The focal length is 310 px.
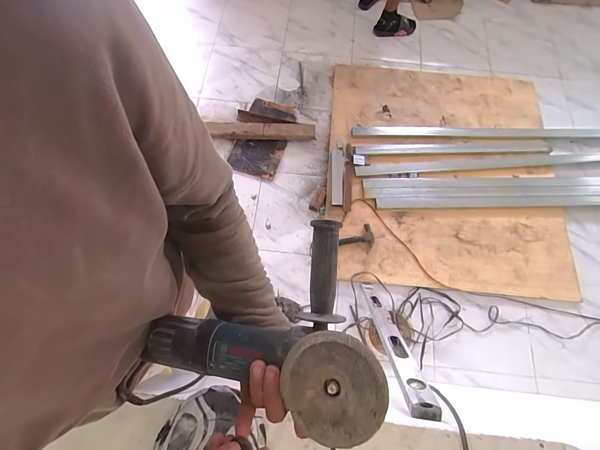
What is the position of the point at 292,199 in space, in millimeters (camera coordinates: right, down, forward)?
(-34, -117, 1400)

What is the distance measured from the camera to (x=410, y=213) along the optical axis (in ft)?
4.502

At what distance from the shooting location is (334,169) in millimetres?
1438

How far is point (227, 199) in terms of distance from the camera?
15.12 inches

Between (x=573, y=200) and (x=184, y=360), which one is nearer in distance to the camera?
(x=184, y=360)

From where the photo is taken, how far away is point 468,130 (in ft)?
5.039

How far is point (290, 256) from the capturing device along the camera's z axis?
129.8 centimetres

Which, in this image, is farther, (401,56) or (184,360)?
(401,56)

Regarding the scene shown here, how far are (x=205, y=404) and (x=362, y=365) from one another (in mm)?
334

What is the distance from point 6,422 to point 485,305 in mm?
1420

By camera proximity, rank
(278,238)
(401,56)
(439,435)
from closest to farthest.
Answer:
(439,435) → (278,238) → (401,56)

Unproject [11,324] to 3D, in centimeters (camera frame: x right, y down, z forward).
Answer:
(-16.9, 5.9, 18.2)

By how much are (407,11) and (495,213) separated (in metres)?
1.429

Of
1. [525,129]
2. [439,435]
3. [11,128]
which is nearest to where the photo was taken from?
[11,128]

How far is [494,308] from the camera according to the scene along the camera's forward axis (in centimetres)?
124.4

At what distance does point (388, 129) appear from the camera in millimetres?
1515

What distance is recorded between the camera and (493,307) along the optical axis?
1.246 m

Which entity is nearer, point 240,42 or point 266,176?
point 266,176

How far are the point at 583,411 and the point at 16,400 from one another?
1631 millimetres

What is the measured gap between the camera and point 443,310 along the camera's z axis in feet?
4.084

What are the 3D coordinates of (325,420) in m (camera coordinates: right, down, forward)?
(0.023, 0.175, 0.276)

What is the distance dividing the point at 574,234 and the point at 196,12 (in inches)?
90.11

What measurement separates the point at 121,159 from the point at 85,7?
81 millimetres
